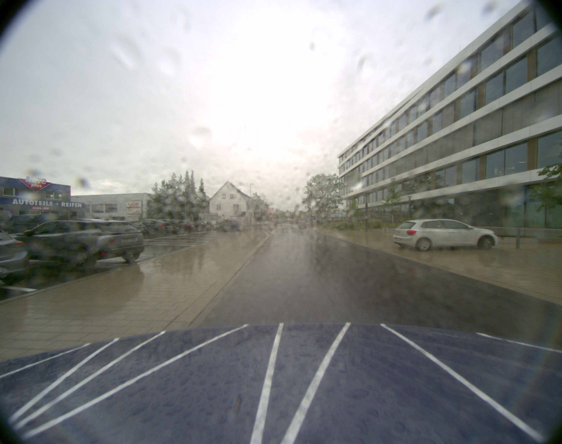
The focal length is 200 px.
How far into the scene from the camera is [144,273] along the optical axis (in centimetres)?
632

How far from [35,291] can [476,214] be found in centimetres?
3785

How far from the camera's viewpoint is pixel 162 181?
183 feet

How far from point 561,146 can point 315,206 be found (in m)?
39.9

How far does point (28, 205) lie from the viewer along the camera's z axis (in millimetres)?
32784

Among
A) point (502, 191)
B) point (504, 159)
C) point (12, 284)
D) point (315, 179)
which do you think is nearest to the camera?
point (12, 284)

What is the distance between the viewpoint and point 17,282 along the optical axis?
4385mm

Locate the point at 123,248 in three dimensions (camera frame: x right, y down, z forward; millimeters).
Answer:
(-5125, 794, 6382)

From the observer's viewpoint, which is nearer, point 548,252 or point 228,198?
point 548,252

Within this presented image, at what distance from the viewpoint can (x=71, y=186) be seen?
4128 cm

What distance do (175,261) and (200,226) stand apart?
69.9ft

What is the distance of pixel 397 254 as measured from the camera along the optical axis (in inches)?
356

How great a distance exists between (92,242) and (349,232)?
24724 mm

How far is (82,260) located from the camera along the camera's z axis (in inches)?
225

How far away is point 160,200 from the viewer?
55226 millimetres

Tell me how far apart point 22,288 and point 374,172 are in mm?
56196

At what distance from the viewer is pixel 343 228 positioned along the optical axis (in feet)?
89.5

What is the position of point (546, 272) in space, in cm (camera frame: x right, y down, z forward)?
(745, 136, 555)

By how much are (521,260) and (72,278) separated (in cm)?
1468

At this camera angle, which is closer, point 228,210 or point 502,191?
point 502,191

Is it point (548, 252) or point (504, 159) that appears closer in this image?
point (548, 252)

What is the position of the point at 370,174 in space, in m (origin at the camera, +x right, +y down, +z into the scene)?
(23.71, -13.18, 52.77)

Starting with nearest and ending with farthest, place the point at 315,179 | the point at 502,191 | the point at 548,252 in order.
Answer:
the point at 548,252
the point at 502,191
the point at 315,179
